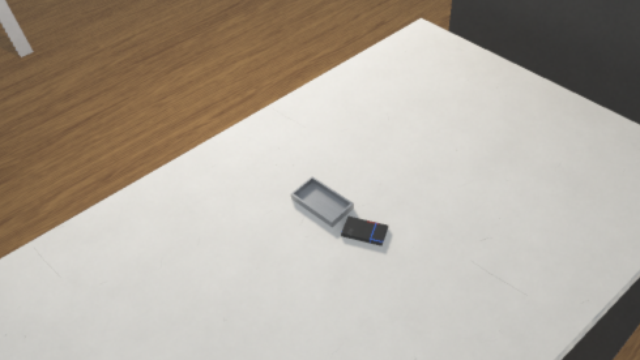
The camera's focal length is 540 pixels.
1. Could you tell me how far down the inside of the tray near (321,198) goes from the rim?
roughly 0.3 inches
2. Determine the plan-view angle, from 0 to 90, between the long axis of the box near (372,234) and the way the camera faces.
roughly 66°
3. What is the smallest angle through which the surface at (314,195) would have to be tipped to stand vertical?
roughly 89°
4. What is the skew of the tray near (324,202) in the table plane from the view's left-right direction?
roughly 44°
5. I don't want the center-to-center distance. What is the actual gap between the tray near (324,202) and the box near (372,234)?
roughly 0.2 inches
